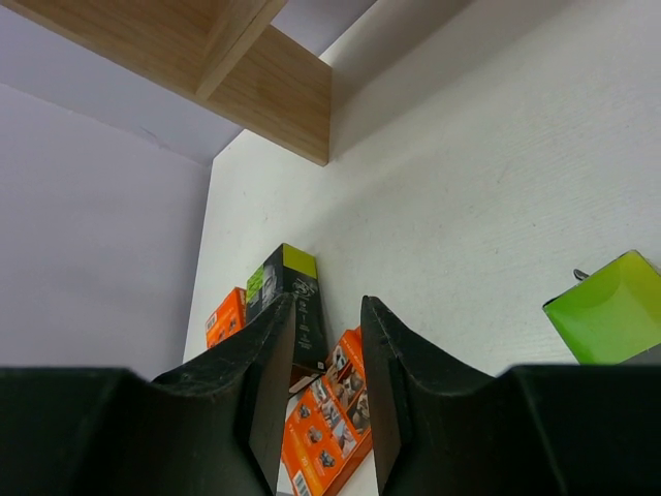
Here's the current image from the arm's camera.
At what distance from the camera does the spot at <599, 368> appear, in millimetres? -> around 34 mm
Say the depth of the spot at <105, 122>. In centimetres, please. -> around 91.8 cm
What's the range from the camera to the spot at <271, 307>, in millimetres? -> around 126 mm
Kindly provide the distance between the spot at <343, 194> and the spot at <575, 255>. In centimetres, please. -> around 31.7 cm
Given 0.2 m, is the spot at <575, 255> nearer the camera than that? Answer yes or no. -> no
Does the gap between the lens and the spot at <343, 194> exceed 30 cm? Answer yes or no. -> yes
